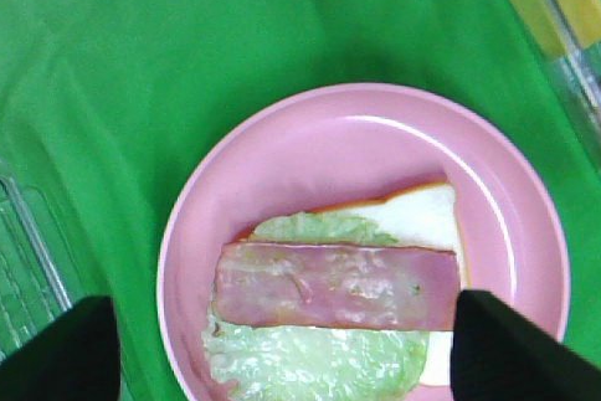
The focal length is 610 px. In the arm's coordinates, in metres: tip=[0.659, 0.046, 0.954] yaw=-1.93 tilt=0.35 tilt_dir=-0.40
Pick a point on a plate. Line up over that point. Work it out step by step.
Plate: pixel (342, 143)
Spot straight below the gripper: (268, 231)
Gap right in the picture ~ 0.039 m
Gap up in the picture ~ 0.047 m
Picture right, in the arm's axes = (cos(yaw), sin(yaw)) = (cos(-1.93), sin(-1.93)) = (-0.352, -0.936)
Picture up, in the arm's axes = (-sin(yaw), cos(yaw)) = (0.936, -0.352)
Move = gap right * picture right + gap up * picture up = 0.039 * (-0.352, -0.936) + 0.047 * (0.936, -0.352) = (0.030, -0.053) m
Goal = tip + move = (0.659, 0.046) + (0.030, -0.053) = (0.689, -0.007) m
Distance to move = sqrt(0.030**2 + (-0.053)**2) = 0.061 m
Lined up before the move (within 0.02 m)? 0.061 >= 0.02, so no
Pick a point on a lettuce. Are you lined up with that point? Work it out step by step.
Lettuce: pixel (312, 379)
Spot straight below the gripper: (268, 231)
Gap right in the picture ~ 0.024 m
Gap up in the picture ~ -0.075 m
Picture right, in the arm's axes = (cos(yaw), sin(yaw)) = (cos(-1.93), sin(-1.93)) = (-0.352, -0.936)
Picture up, in the arm's axes = (-sin(yaw), cos(yaw)) = (0.936, -0.352)
Move = gap right * picture right + gap up * picture up = 0.024 * (-0.352, -0.936) + (-0.075) * (0.936, -0.352) = (-0.079, 0.004) m
Goal = tip + move = (0.659, 0.046) + (-0.079, 0.004) = (0.580, 0.050) m
Distance to move = sqrt((-0.079)**2 + 0.004**2) = 0.079 m
Lined up (within 0.02 m)? 0.079 >= 0.02, so no
